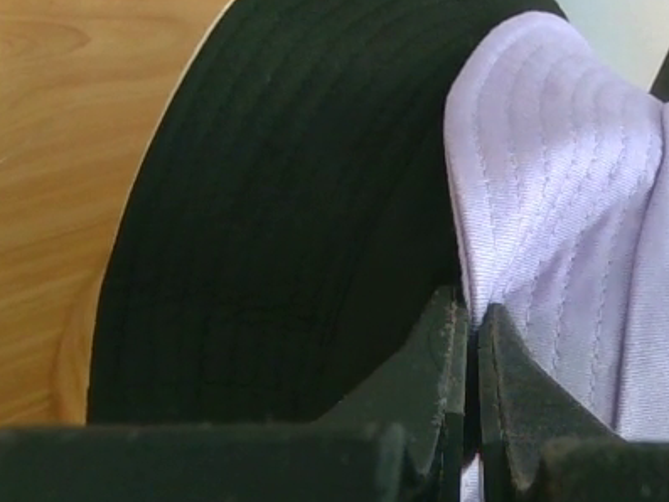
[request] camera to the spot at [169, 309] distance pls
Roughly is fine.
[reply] 16 centimeters.
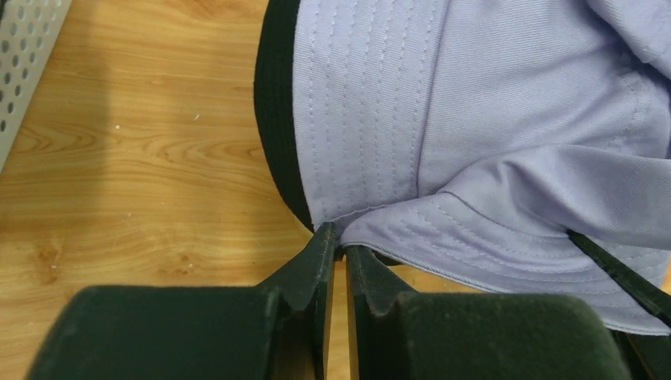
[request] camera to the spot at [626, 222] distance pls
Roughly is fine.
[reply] 13 centimeters.
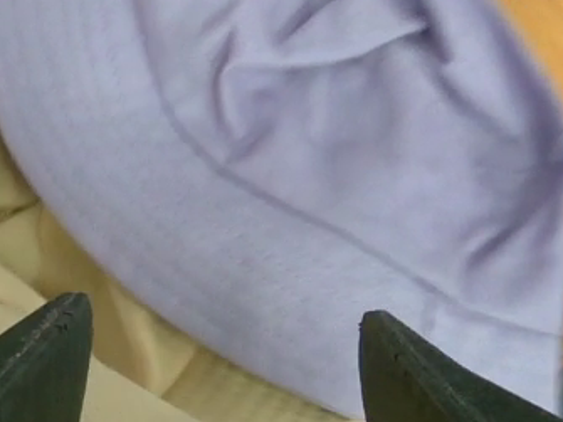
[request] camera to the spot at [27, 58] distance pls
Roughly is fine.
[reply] 22 centimeters.
